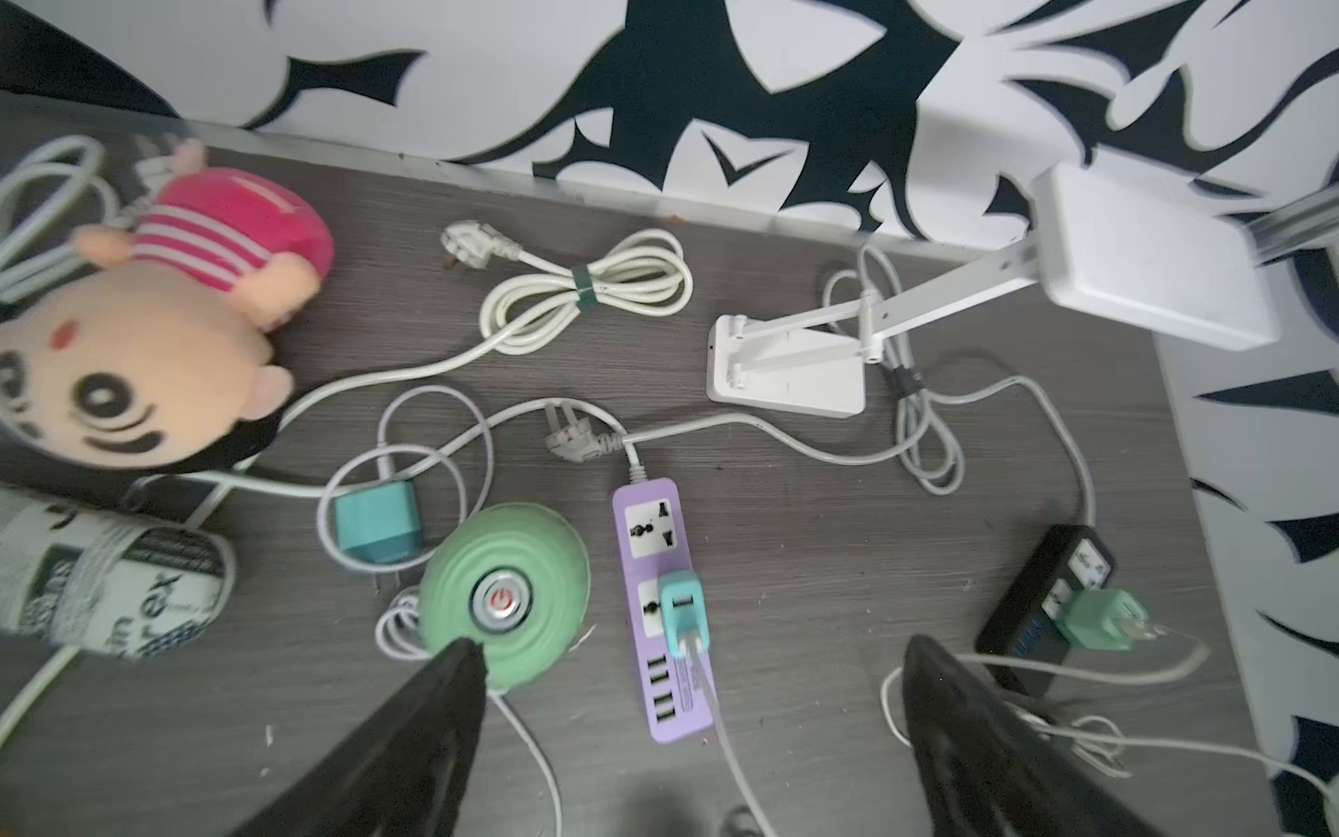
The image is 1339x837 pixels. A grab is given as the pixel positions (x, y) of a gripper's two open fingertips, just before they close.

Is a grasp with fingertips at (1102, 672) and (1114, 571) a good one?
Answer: Yes

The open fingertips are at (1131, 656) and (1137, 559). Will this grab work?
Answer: No

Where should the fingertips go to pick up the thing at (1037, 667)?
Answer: [[1090, 651], [1119, 587]]

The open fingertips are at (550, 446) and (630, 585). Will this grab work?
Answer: No

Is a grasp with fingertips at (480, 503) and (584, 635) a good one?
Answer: Yes

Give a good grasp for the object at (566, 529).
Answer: [[441, 656], [571, 516]]

